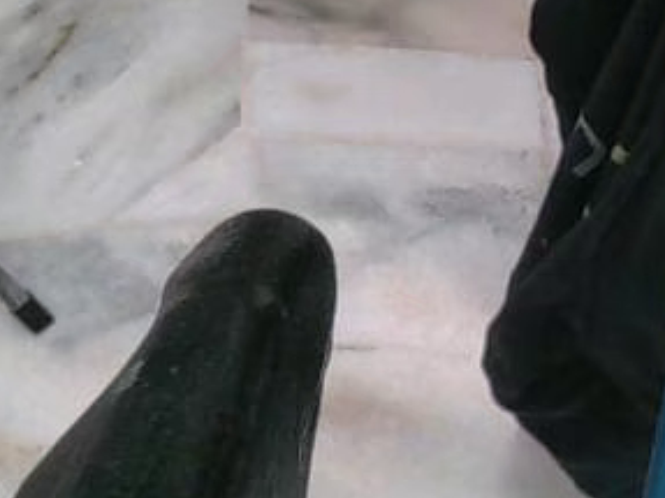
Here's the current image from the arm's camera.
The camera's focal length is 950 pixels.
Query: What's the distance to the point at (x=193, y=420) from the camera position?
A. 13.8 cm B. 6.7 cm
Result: B.
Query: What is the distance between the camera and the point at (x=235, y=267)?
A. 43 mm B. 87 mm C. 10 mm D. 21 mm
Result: B.
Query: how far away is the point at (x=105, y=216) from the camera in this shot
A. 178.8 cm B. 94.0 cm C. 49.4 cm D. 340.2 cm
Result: B.
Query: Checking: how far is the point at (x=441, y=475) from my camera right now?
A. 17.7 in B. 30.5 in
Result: B.
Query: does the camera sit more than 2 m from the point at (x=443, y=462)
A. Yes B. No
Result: B.
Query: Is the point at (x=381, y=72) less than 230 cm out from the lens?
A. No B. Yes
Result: B.
